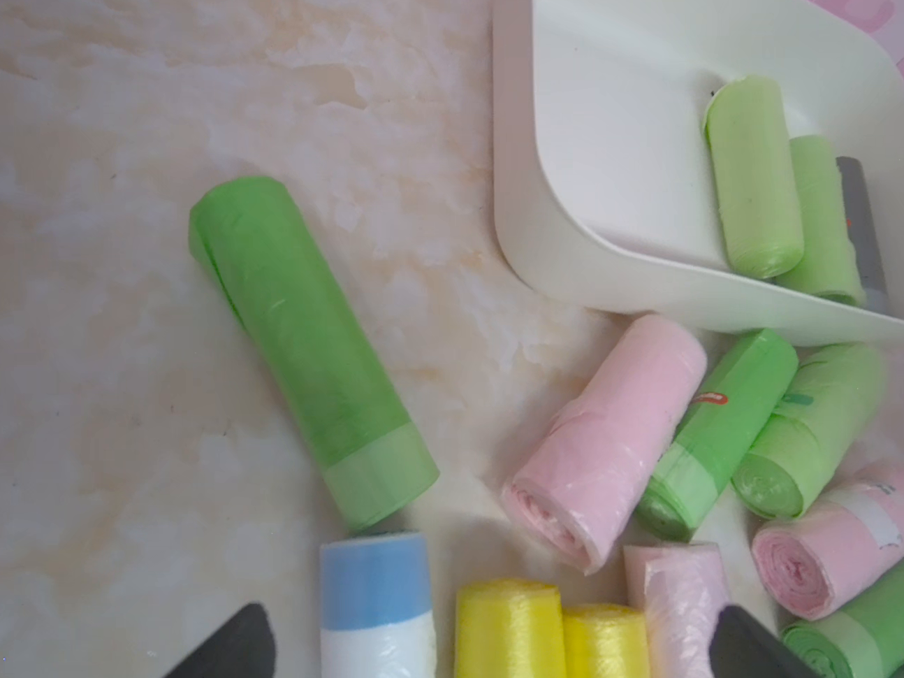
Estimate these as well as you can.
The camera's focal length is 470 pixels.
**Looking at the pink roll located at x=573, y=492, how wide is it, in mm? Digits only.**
51

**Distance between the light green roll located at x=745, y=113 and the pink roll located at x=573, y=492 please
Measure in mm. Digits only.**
321

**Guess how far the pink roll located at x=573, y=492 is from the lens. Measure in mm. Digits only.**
214

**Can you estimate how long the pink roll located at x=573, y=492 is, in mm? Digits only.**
136

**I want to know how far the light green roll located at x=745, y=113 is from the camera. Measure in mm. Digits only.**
362

